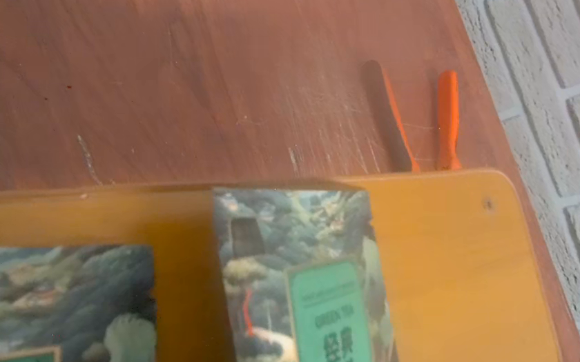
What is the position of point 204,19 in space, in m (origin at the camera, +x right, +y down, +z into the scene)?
(-0.062, -0.108, 0.319)

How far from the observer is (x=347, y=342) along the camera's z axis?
0.118 meters

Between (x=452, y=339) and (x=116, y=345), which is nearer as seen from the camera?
(x=116, y=345)

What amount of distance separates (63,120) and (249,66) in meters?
0.141

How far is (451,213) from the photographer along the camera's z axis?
198 millimetres

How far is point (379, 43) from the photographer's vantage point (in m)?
0.449

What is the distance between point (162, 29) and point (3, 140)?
119 mm

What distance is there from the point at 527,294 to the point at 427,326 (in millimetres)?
78

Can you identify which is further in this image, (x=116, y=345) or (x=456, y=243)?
(x=456, y=243)

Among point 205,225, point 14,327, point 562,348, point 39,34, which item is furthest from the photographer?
point 562,348

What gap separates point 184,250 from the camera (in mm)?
117

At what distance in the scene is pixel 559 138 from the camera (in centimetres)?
59.1

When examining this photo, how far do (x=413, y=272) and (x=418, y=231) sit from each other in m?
0.015

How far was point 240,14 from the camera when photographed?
34.2cm

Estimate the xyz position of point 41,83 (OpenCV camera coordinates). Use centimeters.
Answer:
(-13.5, -5.0, 24.0)

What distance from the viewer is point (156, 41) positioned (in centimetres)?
29.1

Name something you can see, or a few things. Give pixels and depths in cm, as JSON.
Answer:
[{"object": "green tea bag", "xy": [313, 320], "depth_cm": 11.0}, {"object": "shelf", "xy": [465, 313], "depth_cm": 18.9}]

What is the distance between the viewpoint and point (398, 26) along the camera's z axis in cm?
47.6
